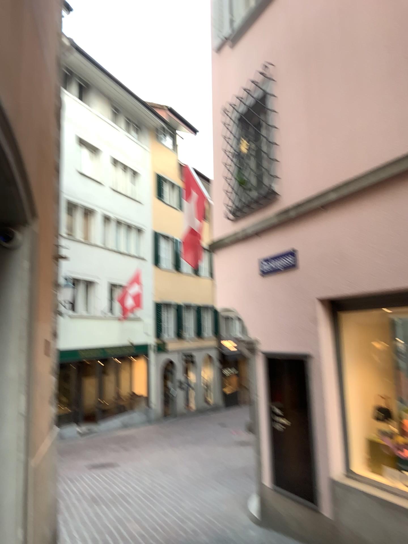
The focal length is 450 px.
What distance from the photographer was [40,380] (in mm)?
3508

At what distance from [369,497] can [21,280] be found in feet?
11.5

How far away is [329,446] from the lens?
4504mm

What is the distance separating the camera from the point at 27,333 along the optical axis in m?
3.11

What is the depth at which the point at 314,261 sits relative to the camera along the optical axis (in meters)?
4.77

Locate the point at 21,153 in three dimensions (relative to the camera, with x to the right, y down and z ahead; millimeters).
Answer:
(-1134, -726, 2807)

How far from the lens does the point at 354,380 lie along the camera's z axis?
478cm

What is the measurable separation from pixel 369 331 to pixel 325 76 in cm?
270

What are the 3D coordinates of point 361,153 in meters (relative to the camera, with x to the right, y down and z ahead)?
(1.44, -1.08, 4.17)

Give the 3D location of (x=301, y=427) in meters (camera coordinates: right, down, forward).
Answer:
(1.06, 1.72, 4.99)

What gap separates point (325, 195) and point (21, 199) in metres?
2.90

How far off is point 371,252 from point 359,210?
44 cm

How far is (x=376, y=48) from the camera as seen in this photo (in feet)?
13.3

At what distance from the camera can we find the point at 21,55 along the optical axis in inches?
101

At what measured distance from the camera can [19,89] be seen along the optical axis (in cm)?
260

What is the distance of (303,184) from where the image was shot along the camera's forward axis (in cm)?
494

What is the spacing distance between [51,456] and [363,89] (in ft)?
14.3

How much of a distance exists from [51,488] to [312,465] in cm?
261
